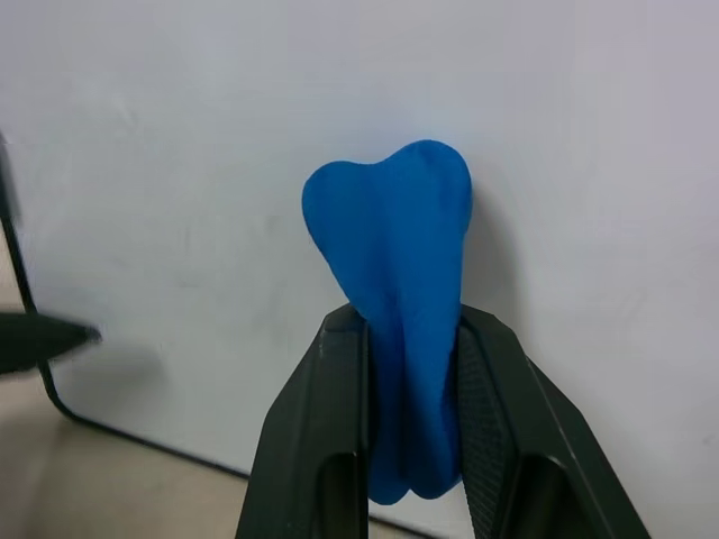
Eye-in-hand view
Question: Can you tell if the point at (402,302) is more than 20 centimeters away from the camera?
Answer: No.

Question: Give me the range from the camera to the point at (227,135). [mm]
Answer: 117 millimeters.

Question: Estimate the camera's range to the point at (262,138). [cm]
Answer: 11.5 centimeters.

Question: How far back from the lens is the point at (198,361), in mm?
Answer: 158 millimeters.

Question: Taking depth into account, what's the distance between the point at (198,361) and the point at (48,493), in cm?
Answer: 8.3 centimeters.

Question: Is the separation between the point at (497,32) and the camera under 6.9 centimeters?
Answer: No.

